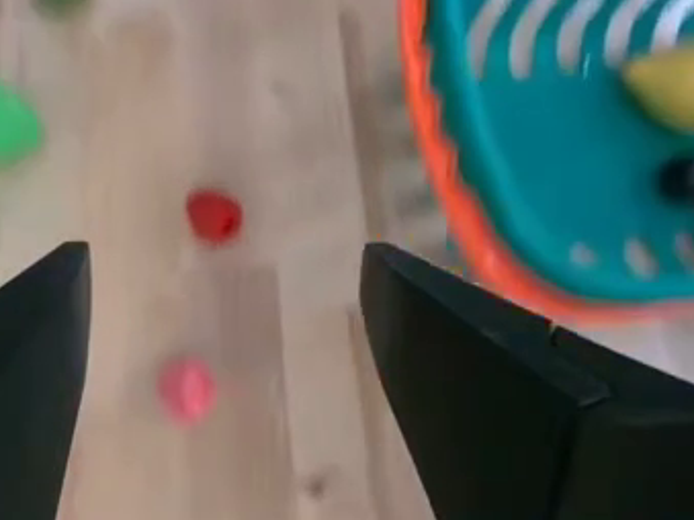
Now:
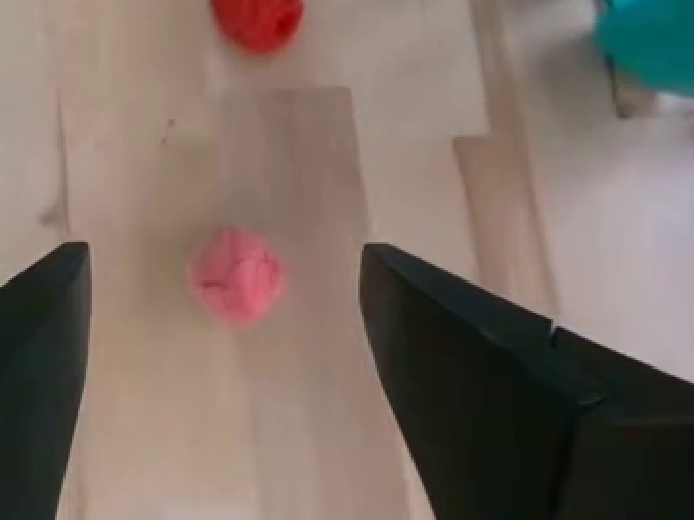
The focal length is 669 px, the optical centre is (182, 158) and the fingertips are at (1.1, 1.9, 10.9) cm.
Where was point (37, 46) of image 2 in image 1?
[75, 231]
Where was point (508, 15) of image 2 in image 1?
[395, 223]
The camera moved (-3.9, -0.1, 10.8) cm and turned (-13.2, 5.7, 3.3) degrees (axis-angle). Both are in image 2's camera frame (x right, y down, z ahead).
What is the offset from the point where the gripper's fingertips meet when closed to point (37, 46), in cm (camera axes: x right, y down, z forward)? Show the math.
Same point in image 1: (75, 231)
Lens distortion: small
Without the rotation = (75, 231) rotated by (13.2, -5.7, -3.3) degrees = (5, 84)
Parallax in y = 84 - 46 = 38 px
Pixels from centre = 84 - 158 = -74 px
Depth = (focal length · move down - pixels from centre · move ahead) / parallax = (669 · (-0.1) - (-74) · 10.8) / 38 = (-66.9 - (-799.2)) / 38 = 732.3 / 38 = 19.3 cm
Right of the camera = (x - centre x) · depth / focal length = (37 - 182) · 19.3 / 669 = -4.2 cm
Down from the camera = (y - centre y) · depth / focal length = (46 - 158) · 19.3 / 669 = -3.2 cm
From the fingertips = (right, down, depth) - fingertips = (-4.2, -3.2, 19.3) - (1.1, 1.9, 10.9) = (-5.3, -5.1, 8.4) cm
Would closing now pinch that exact spot? no
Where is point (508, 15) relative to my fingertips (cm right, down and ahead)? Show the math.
Same point in image 1: (395, 223)
Lens distortion: small
Without the rotation = (395, 223) rotated by (13.2, -5.7, -3.3) degrees = (323, 58)
Parallax in x = 323 - 508 = -185 px
Pixels from centre = 323 - 182 = 141 px
Depth = (focal length · move right - pixels from centre · move ahead) / parallax = (669 · (-3.9) - 141 · 10.8) / (-185) = (-2609.1 - 1522.8) / (-185) = -4131.9 / (-185) = 22.3 cm
Right of the camera = (x - centre x) · depth / focal length = (508 - 182) · 22.3 / 669 = 10.9 cm
Down from the camera = (y - centre y) · depth / focal length = (15 - 158) · 22.3 / 669 = -4.8 cm
From the fingertips = (right, down, depth) - fingertips = (10.9, -4.8, 22.3) - (1.1, 1.9, 10.9) = (9.8, -6.7, 11.4) cm
Would closing now pinch that exact spot? no
